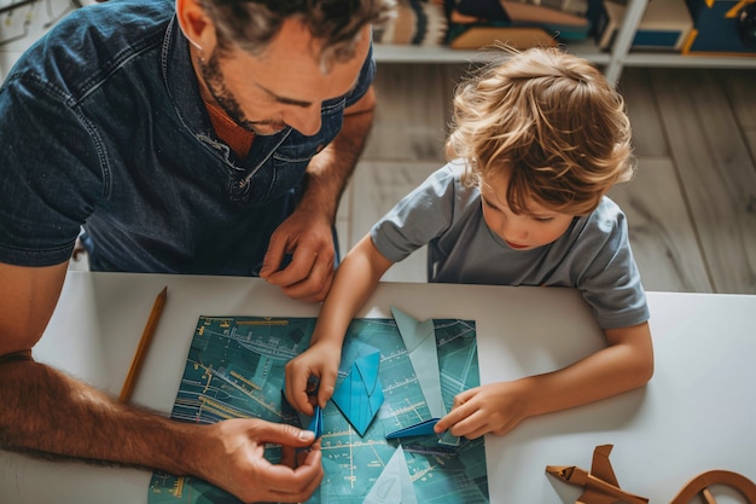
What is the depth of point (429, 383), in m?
0.917
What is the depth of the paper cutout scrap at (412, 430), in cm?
85.3
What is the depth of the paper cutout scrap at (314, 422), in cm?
84.6
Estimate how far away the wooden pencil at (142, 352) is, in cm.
90.2
